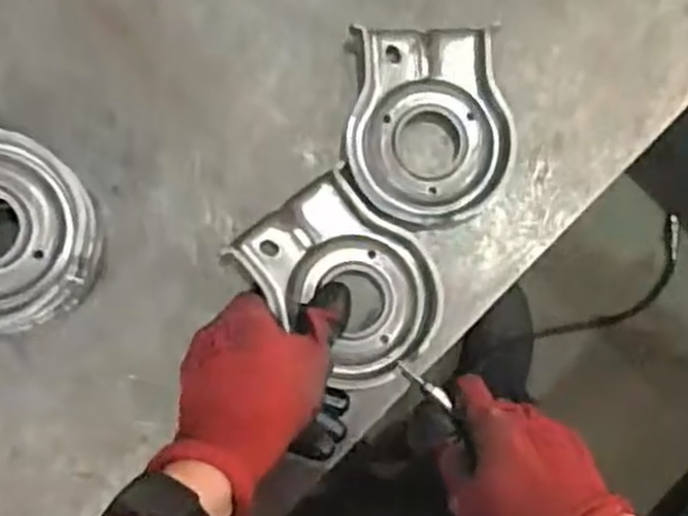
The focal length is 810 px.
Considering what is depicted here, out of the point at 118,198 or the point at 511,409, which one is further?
the point at 118,198

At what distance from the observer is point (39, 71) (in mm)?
538

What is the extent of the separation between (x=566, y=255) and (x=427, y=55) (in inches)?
29.69

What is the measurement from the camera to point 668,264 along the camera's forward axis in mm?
1240

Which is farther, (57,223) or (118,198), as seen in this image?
(118,198)

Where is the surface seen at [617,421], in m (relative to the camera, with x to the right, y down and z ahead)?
(0.430, 0.258, 1.220)

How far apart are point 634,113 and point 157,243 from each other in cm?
32.0

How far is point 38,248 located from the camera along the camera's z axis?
468 millimetres

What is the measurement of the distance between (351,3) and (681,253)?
0.903 meters

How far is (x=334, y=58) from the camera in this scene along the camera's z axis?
0.529 meters

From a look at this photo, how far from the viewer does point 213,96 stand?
0.533 meters

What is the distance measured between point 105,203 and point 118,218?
0.038ft

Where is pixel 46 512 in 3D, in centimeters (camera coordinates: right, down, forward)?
(-17.6, 15.3, 51.0)

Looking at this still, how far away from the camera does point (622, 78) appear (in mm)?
520

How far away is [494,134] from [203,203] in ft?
0.616

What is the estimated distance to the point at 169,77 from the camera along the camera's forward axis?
534mm

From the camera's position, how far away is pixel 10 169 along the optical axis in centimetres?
47.3

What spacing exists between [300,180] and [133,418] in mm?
177

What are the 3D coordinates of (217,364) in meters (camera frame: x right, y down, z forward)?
(-0.065, 0.056, 0.431)

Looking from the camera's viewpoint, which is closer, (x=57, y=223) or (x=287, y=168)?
(x=57, y=223)

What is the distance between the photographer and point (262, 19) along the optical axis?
1.757 ft
